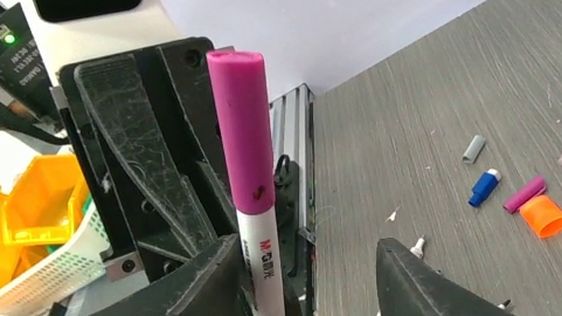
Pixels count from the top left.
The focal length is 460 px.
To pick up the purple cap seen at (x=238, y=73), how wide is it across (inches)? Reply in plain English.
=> The physical width of the purple cap seen at (x=238, y=73) comes out to 0.5 inches.
